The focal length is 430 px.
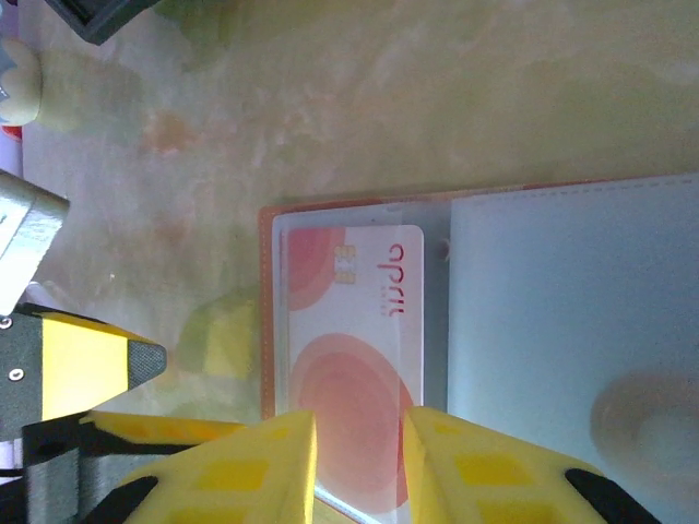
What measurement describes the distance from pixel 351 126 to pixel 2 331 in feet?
0.575

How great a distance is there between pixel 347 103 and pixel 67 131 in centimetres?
33.8

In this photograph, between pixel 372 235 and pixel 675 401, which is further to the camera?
pixel 372 235

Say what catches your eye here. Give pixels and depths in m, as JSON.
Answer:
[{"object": "card holder", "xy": [568, 306], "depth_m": 0.087}, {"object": "white credit card", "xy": [355, 328], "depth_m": 0.125}]

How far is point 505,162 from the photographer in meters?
0.105

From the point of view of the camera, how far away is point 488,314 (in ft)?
0.323

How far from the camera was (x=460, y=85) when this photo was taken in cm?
11.3

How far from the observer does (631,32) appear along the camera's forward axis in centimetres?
8.6

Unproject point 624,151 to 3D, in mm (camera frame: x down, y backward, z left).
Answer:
(-23, -88, -57)

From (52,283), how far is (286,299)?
38.1 cm

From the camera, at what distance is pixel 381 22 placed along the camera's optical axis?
0.130 metres

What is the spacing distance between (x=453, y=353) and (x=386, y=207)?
0.143ft

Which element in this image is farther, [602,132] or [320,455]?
[320,455]

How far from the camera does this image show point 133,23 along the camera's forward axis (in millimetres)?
260

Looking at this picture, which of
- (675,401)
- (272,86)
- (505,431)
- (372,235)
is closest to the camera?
(675,401)

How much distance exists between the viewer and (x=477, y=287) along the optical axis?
0.101 meters

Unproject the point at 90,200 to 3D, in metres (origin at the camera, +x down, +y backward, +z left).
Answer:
(-0.049, -0.329, 0.205)

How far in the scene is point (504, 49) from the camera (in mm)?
104
